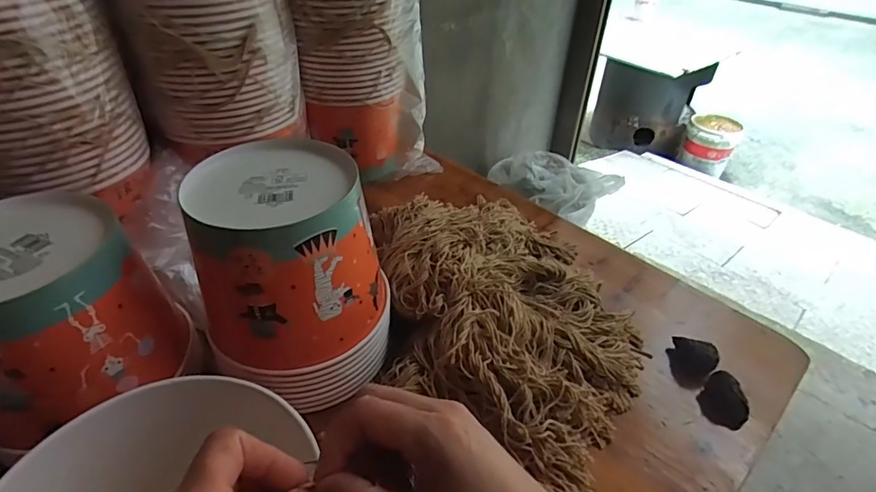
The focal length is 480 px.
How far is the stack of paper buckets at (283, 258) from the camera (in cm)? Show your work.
Edge pixels: (259, 141), (319, 411)
Real size ≈ 23.6 cm
Apparent size = √((319 - 259)² + (411 - 141)²) = 277 px
Distance = focal length · real size / apparent size = 480 · 23.6 / 277 = 40.9 cm
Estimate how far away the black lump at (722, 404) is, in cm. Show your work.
Edge pixels: (704, 382), (746, 422)
Real size ≈ 5.2 cm
Apparent size = √((746 - 704)² + (422 - 382)²) = 58 px
Distance = focal length · real size / apparent size = 480 · 5.2 / 58 = 43.0 cm
